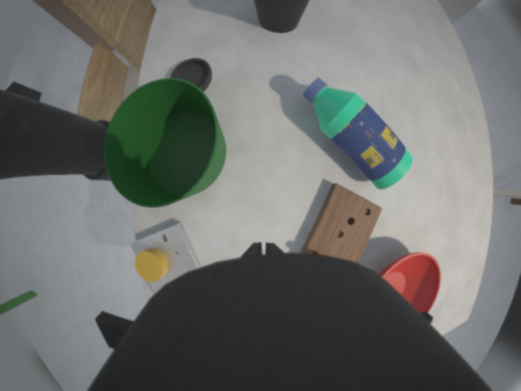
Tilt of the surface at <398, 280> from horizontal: 0°
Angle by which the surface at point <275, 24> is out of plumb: 8°
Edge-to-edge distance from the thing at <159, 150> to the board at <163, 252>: 32 millimetres
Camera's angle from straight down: 2°
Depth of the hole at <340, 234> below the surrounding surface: 4 millimetres
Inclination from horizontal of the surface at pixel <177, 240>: 0°
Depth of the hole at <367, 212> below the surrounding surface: 4 millimetres
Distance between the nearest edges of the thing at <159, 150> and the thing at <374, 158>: 99 millimetres
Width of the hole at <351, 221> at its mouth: 10 millimetres
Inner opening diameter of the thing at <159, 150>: 118 millimetres
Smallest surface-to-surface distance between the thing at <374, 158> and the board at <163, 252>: 201 millimetres
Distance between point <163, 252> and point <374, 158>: 272 millimetres
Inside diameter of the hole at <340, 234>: 9 millimetres
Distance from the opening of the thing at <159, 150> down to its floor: 77 millimetres
